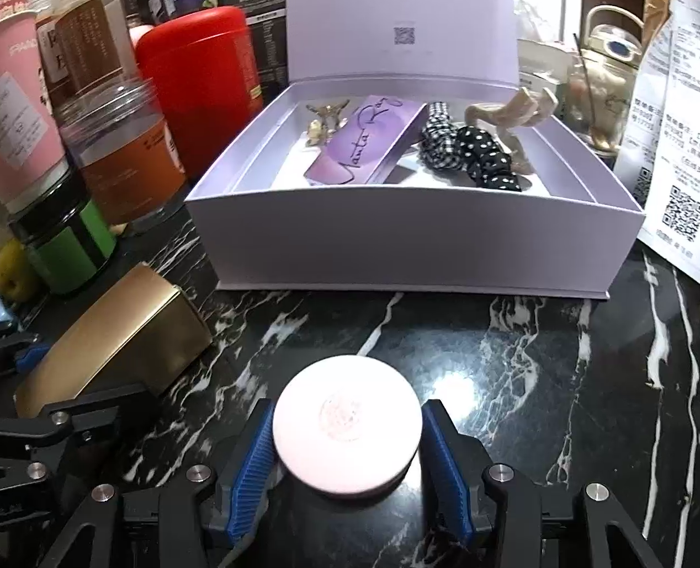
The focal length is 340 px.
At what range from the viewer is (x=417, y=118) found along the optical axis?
0.704ft

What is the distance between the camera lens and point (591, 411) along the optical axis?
11.3cm

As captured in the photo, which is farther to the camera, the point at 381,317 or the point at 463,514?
the point at 381,317

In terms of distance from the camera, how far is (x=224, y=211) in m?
0.145

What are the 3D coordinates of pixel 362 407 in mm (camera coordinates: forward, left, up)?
(105, -4, -40)

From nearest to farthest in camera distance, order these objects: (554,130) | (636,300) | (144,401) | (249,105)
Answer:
(144,401)
(636,300)
(554,130)
(249,105)

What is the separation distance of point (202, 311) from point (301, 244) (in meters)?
0.069

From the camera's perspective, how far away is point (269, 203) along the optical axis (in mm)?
141

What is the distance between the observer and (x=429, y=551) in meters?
0.087

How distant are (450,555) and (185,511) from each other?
0.289 ft

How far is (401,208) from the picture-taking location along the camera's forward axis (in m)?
0.136

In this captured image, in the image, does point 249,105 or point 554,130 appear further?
point 249,105

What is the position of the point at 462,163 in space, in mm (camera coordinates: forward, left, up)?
(227, -81, 89)

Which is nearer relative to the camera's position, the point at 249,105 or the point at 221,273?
the point at 221,273

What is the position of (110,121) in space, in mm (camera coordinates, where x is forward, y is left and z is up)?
(171, 162, 117)

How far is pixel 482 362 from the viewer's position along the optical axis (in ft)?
0.452

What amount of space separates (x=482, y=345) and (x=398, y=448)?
7.1cm

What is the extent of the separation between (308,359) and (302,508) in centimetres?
6.5

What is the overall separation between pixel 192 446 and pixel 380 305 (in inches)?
4.28

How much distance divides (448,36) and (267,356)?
0.318 m

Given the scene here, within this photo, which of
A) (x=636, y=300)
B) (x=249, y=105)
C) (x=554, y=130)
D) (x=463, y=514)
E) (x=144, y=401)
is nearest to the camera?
(x=463, y=514)

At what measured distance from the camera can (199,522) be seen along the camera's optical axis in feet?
0.181

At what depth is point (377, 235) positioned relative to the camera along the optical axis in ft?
0.483
